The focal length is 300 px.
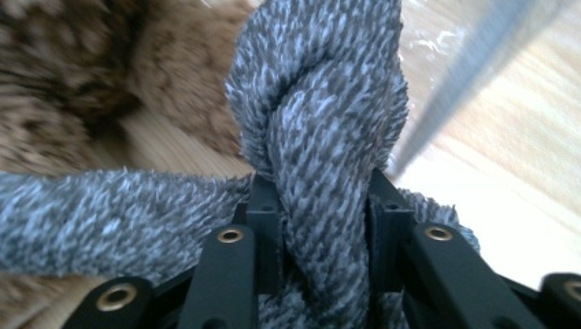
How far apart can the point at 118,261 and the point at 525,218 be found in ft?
0.615

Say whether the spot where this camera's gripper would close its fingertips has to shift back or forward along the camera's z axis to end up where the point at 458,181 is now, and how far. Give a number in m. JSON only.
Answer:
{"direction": "forward", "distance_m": 0.052}

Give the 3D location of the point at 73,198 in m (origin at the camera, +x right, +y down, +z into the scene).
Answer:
(-0.067, 0.010, 0.091)

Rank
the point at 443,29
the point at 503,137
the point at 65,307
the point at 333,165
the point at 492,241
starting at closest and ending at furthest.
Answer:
the point at 333,165 < the point at 65,307 < the point at 492,241 < the point at 503,137 < the point at 443,29

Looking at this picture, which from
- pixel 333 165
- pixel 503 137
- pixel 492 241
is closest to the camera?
pixel 333 165

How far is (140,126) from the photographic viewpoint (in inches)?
6.87

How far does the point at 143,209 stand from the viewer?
9.3 centimetres

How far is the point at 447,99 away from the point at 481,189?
0.198 ft

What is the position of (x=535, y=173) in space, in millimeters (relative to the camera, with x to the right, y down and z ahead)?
(138, 5, 166)

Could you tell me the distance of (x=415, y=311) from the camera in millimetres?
67

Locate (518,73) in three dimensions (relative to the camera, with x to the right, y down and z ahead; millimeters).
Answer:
(152, -60, 196)

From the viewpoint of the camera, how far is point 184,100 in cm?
17.0

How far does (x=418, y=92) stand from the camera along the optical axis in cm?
18.8

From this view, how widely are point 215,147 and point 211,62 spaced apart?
0.159 feet

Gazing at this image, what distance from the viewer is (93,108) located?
6.55 inches

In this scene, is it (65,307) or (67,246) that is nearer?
(67,246)

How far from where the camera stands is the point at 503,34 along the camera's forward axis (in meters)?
0.211

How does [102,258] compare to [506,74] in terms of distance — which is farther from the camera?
[506,74]

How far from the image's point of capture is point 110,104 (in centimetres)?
17.4

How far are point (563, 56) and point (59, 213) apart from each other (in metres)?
0.294

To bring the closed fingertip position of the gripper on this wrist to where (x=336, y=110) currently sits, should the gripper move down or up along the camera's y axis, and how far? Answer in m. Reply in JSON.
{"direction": "up", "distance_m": 0.019}

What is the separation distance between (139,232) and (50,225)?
0.025 meters

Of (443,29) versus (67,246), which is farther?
(443,29)

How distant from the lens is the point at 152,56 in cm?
17.1

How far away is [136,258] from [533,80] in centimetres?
24.6

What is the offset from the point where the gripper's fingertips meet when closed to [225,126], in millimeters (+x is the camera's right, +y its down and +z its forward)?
(-45, -27, 54)

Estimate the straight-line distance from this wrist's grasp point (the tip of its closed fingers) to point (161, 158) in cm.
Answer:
9.7
